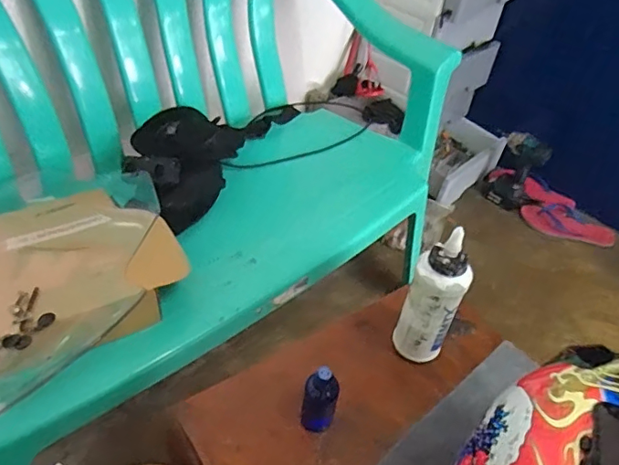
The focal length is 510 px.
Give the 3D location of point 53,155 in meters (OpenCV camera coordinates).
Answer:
(-0.463, -0.139, 0.935)

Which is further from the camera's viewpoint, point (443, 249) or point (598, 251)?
point (598, 251)

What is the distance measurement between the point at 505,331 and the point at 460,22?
0.79 m

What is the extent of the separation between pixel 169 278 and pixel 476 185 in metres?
1.19

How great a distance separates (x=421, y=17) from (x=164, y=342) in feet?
3.47

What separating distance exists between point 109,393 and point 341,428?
1.052ft

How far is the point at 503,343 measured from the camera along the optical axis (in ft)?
2.15

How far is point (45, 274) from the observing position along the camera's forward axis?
0.70 meters

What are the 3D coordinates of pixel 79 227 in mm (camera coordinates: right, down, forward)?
(-351, -8, 789)

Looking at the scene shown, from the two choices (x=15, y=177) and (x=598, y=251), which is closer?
(x=15, y=177)

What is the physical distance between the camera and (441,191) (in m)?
1.50

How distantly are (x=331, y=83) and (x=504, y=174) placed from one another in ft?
2.00

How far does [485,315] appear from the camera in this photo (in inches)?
50.82

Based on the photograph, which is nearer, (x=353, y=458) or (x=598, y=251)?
(x=353, y=458)

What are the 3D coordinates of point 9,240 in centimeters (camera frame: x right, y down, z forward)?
(-42.1, 1.2, 72.7)

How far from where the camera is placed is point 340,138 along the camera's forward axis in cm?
114.0

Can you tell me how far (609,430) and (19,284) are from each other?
0.69 metres

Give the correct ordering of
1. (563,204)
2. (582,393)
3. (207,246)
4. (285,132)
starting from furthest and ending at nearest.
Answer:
(563,204) → (285,132) → (207,246) → (582,393)

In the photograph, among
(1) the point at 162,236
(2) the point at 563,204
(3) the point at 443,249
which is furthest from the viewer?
(2) the point at 563,204

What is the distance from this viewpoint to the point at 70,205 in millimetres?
803

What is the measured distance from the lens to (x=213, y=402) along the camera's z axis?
571mm

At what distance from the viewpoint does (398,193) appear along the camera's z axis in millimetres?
1006

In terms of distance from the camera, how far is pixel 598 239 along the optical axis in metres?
1.50
